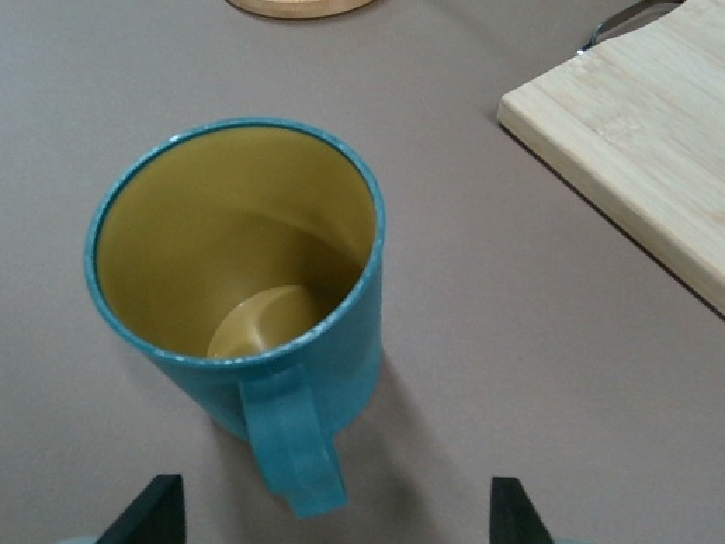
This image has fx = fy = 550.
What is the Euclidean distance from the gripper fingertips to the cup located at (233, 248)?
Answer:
4.2 inches.
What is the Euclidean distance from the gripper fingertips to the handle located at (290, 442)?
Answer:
1.7 inches.
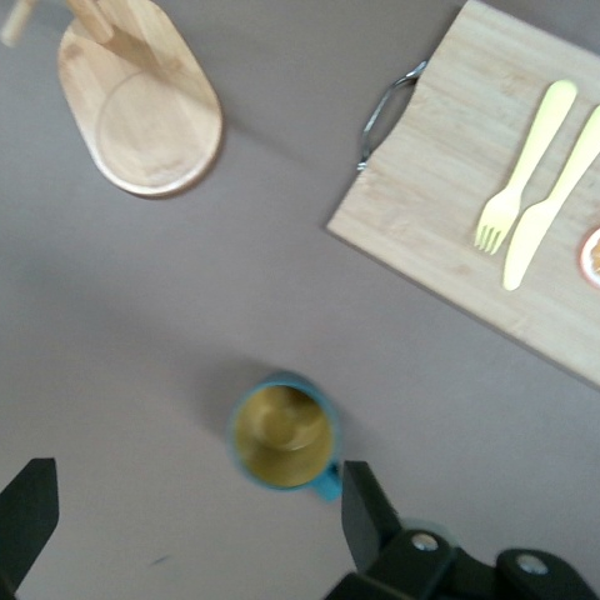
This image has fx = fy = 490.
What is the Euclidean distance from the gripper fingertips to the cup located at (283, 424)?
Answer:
11.7 inches.
